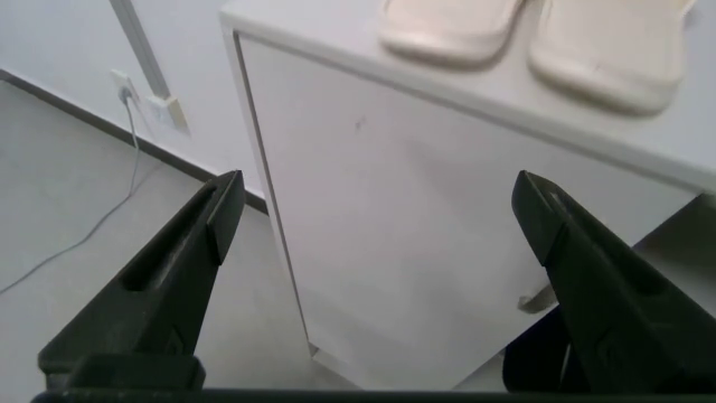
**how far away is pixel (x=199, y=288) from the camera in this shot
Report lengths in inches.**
3.9 inches.

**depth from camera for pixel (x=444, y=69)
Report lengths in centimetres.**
23.2 centimetres.

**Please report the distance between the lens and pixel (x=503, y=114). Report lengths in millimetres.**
221 millimetres.

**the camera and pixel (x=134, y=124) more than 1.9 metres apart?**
No.

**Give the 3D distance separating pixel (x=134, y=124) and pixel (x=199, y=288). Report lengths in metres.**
1.328 metres.

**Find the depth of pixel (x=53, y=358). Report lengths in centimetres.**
6.5 centimetres.

